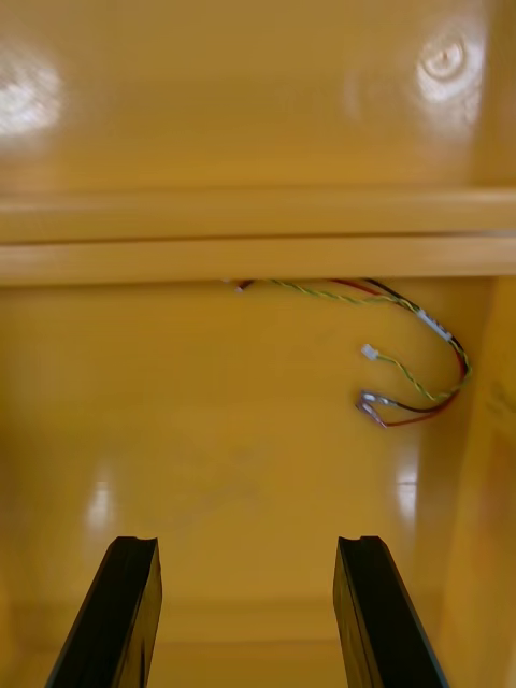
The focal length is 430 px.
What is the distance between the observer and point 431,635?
0.30 m

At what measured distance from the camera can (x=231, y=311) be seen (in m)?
0.23

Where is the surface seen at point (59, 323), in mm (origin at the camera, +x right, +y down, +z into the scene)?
(-103, -11, 231)

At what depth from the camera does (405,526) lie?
0.904 feet

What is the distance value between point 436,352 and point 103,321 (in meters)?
0.19

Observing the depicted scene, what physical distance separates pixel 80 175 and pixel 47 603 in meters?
0.28

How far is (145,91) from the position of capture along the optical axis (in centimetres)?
19.8

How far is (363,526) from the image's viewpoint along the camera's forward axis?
0.28 metres

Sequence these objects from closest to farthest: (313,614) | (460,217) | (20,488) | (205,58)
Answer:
(460,217), (205,58), (20,488), (313,614)

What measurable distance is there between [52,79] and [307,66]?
0.392 feet

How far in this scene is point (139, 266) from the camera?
0.16m

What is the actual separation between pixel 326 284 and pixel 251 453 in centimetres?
11.0

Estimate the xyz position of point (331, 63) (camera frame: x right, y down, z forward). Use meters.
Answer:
(0.039, -0.131, 0.196)

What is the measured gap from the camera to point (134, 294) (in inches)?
8.95

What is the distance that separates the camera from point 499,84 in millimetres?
200

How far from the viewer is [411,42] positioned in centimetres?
19.4

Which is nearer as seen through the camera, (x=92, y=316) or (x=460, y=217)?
(x=460, y=217)

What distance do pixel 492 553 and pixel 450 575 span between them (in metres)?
0.06

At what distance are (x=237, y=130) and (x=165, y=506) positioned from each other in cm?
22.1

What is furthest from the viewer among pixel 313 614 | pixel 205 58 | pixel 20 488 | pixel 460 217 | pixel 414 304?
pixel 313 614

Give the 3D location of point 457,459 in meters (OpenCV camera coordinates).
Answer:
(0.129, 0.072, 0.261)

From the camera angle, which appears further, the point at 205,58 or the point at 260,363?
the point at 260,363

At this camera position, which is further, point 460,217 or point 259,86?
point 259,86
